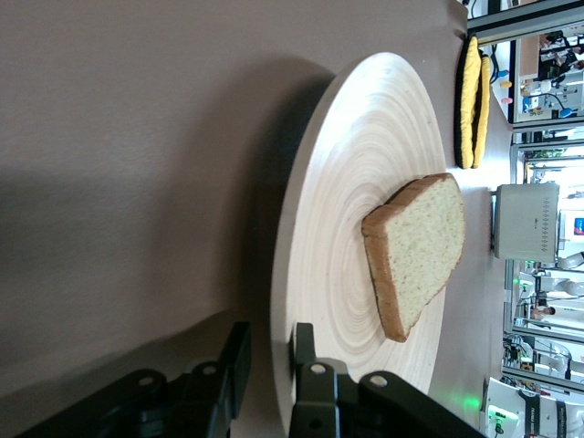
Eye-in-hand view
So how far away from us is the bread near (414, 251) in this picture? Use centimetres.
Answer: 30.5 cm
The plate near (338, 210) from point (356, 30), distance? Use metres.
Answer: 0.159 m
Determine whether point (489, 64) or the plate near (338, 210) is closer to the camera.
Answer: the plate near (338, 210)
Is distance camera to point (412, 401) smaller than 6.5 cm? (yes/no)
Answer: no
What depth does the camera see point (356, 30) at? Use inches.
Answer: 11.3 in
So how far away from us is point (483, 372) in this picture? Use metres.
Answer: 1.095 m
